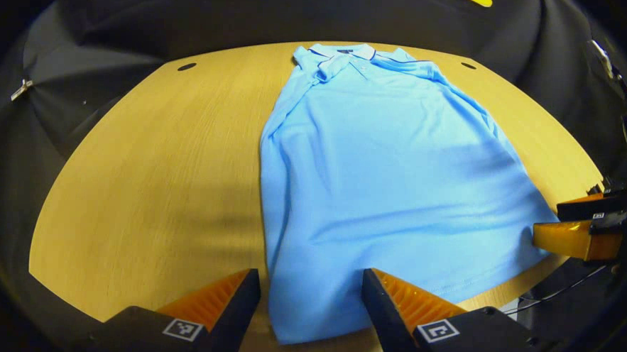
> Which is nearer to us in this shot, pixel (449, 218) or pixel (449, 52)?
pixel (449, 218)
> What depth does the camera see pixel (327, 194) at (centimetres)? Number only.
18
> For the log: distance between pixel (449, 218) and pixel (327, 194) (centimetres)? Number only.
11
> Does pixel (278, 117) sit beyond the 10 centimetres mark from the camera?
Yes
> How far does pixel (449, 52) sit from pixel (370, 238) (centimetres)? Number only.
80
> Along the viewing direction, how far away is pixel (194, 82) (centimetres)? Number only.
38
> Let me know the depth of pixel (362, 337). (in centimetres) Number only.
11
